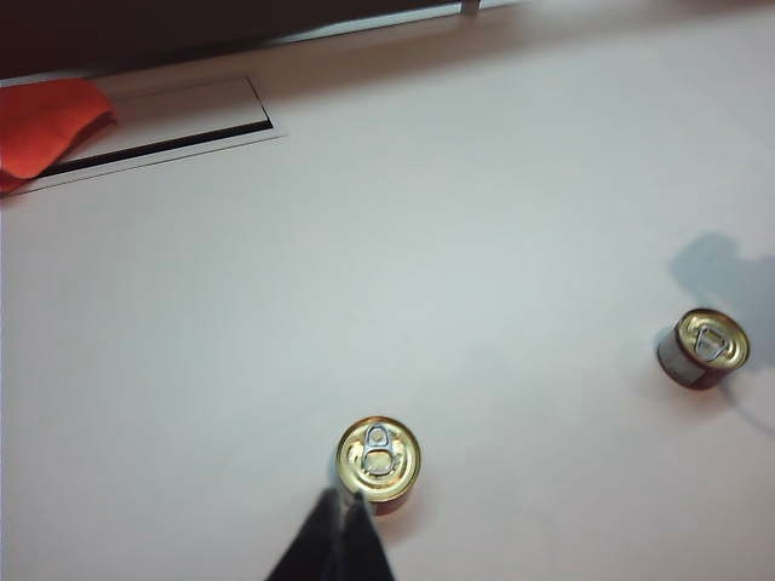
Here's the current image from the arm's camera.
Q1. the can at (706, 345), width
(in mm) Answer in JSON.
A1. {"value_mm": 66}

